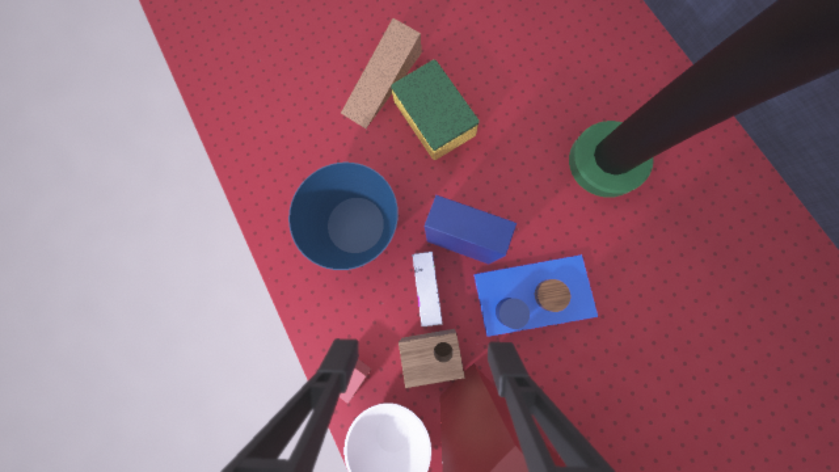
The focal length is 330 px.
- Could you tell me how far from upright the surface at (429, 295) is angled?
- 90°.
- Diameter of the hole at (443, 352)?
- 2.0cm.
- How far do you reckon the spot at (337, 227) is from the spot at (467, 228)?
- 18.0cm.
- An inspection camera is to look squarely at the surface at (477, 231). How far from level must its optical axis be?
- 90°.
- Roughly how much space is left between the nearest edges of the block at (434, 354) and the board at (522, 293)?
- 3.4cm.
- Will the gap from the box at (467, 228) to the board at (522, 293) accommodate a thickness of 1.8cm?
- Nope.
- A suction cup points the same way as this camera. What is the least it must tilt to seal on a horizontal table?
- 10°.
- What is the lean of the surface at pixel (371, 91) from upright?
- 75°.
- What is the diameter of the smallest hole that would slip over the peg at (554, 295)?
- 3.5cm.
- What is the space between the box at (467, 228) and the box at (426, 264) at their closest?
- 1.1cm.
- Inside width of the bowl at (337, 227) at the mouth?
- 11.5cm.
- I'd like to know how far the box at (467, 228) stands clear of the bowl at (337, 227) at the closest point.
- 3.1cm.
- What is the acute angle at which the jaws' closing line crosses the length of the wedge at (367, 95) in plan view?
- 57°.
